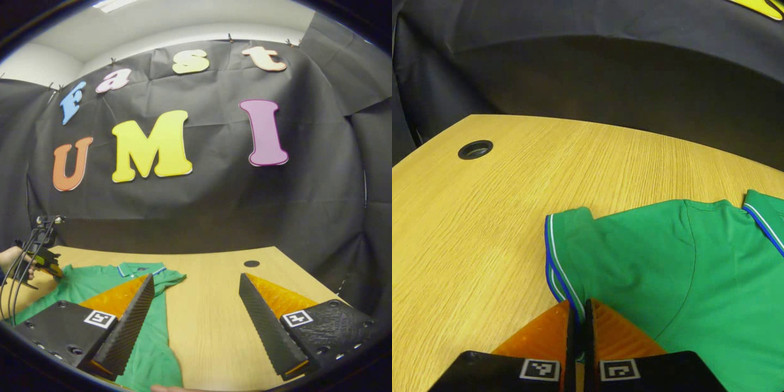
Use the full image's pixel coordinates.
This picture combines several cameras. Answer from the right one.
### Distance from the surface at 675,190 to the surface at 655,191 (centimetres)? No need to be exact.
3 cm

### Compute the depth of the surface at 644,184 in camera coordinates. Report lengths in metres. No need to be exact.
0.26 m

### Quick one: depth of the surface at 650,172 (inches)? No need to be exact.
11 in

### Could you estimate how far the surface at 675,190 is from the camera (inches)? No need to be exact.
10 in

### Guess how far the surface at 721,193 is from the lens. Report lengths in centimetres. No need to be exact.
25 cm

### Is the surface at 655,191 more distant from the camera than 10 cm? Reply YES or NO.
YES

